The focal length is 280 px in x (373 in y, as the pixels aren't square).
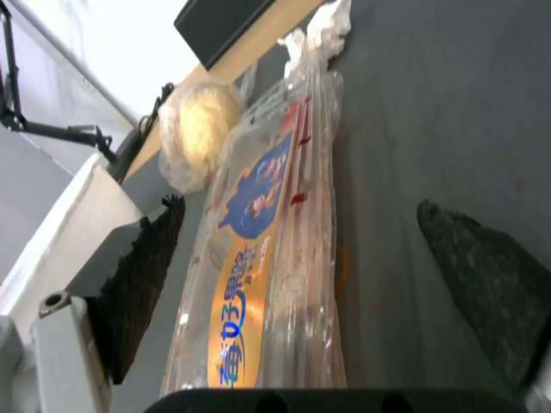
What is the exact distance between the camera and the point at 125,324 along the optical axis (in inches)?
3.03

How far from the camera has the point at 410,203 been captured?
0.141 meters

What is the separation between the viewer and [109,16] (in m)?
0.727

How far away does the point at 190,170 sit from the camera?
304 mm

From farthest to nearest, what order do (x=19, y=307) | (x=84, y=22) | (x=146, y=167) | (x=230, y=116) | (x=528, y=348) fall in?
(x=84, y=22), (x=146, y=167), (x=230, y=116), (x=19, y=307), (x=528, y=348)

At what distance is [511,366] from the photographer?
7.6cm

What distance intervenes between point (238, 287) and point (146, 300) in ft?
0.141

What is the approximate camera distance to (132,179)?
59.7 centimetres

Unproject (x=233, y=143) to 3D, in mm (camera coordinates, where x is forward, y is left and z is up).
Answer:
(214, 33, 37)

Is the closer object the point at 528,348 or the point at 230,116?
the point at 528,348

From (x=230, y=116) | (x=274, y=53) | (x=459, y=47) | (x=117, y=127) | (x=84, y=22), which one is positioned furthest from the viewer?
(x=117, y=127)

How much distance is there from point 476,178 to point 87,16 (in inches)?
36.96

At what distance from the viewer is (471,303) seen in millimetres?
90

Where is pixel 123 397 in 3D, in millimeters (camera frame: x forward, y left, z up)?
(230, 127, -119)

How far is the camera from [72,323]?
0.201 feet

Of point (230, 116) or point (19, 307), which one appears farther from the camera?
point (230, 116)

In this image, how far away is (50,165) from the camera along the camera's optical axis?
1071 mm

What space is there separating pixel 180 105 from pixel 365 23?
0.631 ft

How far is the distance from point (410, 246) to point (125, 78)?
0.933m

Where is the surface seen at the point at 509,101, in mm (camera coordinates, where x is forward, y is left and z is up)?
(131, -110, 38)

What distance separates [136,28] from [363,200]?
788 mm

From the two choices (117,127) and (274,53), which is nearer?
(274,53)

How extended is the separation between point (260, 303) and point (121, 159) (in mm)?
719
